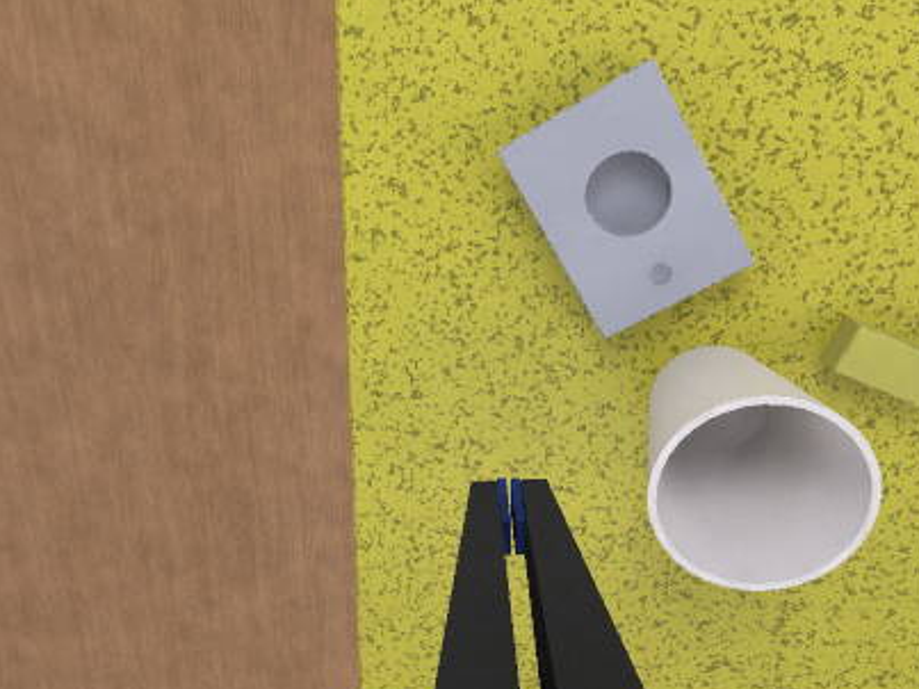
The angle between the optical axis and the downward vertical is 22 degrees.
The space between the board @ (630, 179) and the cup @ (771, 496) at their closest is 1.0 in.
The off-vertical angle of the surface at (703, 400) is 8 degrees.
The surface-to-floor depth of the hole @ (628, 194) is 0.5 in.
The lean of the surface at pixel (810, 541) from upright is 9 degrees.
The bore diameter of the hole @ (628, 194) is 1.3 in.
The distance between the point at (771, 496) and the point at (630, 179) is 5.6 in.
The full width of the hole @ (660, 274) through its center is 0.4 in.
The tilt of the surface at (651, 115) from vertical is 90 degrees.
